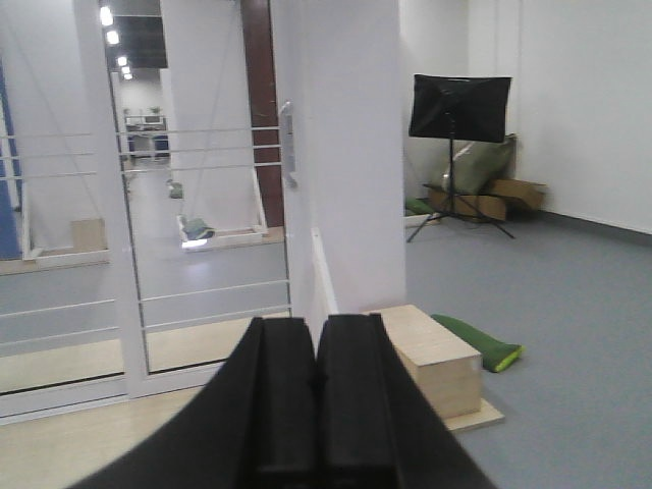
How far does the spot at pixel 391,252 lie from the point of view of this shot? I'd say 206.8 centimetres.
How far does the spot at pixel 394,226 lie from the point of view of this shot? I'd say 205.7 centimetres.
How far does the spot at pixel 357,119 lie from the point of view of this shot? I'd say 194.9 centimetres.
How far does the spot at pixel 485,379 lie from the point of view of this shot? I'd say 193.9 centimetres.
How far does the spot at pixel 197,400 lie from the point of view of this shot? I'd say 9.0 centimetres.
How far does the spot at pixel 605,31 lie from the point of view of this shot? I'd say 368.5 centimetres.
